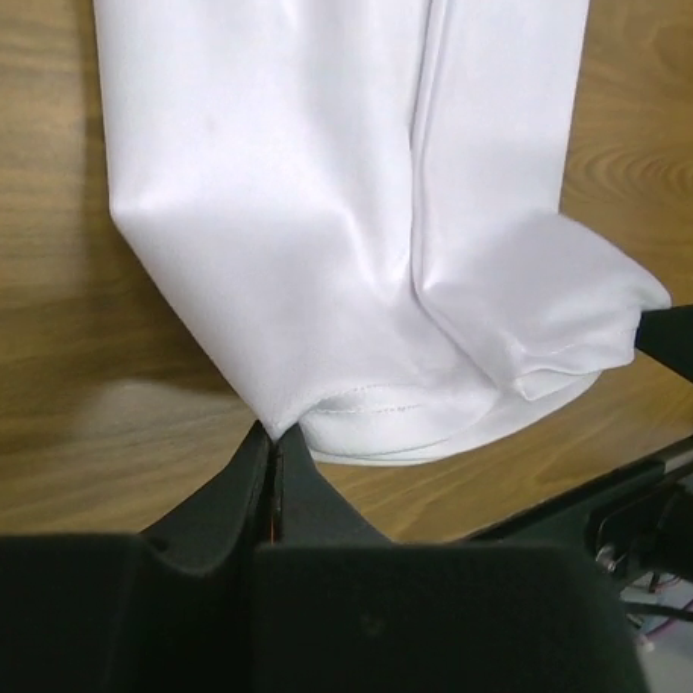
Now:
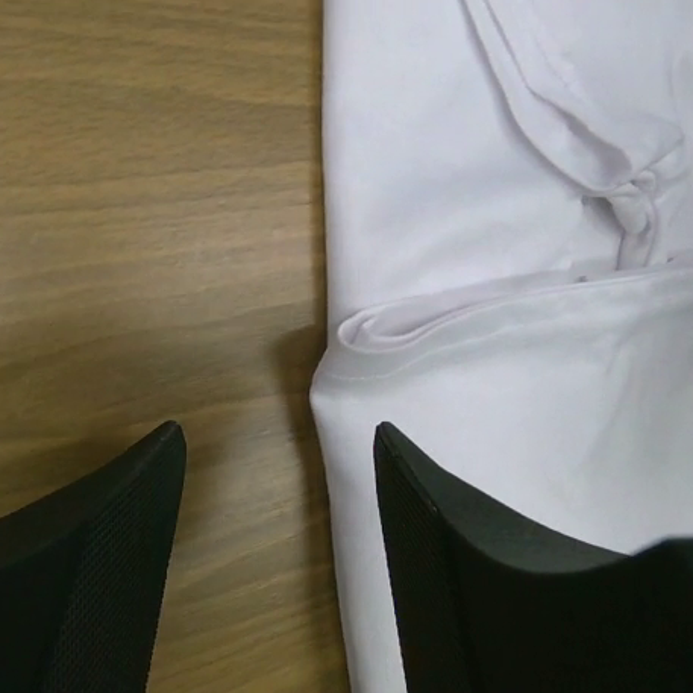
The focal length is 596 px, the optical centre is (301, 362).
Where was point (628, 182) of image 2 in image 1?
out of view
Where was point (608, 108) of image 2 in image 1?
out of view
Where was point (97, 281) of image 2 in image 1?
out of view
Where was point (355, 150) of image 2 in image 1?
out of view
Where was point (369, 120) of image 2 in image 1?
out of view
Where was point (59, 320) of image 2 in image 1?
out of view
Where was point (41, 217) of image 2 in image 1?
out of view
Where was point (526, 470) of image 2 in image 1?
[444, 135]
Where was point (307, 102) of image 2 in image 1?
out of view
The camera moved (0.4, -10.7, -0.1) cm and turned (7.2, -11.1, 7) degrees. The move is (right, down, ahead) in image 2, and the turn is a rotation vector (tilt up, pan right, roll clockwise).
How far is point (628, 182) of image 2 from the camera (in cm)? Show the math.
Same point in image 1: out of view, so can't triangulate
Estimated depth ≈ 24.3 cm
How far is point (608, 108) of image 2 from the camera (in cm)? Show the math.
Same point in image 1: out of view, so can't triangulate
Estimated depth ≈ 24.1 cm
